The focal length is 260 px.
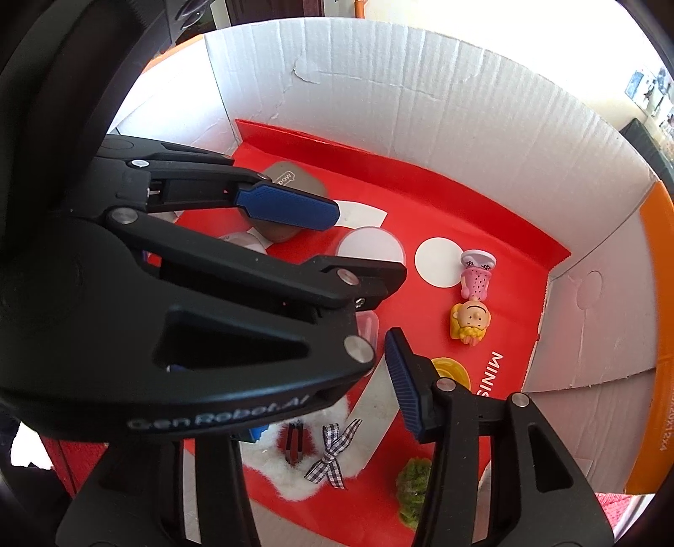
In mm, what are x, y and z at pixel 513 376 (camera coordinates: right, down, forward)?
(104, 59, 117)

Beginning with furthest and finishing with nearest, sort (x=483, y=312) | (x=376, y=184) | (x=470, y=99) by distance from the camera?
(x=376, y=184) → (x=483, y=312) → (x=470, y=99)

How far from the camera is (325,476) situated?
10.7 centimetres

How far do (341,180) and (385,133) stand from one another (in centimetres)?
5.0

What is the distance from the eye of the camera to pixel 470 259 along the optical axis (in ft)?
0.424

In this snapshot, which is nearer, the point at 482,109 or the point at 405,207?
the point at 482,109

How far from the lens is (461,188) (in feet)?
0.435

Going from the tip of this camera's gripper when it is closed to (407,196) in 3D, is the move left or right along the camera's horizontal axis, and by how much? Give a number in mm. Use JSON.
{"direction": "right", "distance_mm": 45}

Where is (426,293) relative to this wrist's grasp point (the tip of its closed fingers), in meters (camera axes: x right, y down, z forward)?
(0.049, -0.027, 0.009)

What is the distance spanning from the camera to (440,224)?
15.2 centimetres

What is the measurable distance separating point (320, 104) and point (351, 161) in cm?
4.3

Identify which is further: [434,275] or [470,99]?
[434,275]

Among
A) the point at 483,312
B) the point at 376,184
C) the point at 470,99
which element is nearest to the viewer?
the point at 470,99

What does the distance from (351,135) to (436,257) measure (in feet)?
0.291

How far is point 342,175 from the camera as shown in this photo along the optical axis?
0.169 metres

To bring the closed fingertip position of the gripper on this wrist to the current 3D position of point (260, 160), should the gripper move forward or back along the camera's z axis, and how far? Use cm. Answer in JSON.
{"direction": "forward", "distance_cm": 4.9}

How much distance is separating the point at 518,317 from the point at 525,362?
0.092 feet

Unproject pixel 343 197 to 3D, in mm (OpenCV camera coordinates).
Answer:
(5, -51, 162)

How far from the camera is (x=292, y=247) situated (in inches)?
5.97

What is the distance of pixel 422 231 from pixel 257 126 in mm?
137

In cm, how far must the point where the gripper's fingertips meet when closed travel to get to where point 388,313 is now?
3.2

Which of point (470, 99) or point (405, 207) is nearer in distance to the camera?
point (470, 99)

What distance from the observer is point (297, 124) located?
14.8 centimetres

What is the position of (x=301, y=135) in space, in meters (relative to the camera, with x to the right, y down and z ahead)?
(-0.023, -0.094, 0.153)

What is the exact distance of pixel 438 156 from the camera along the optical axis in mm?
123

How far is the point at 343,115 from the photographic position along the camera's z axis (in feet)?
0.418

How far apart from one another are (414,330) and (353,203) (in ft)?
0.281
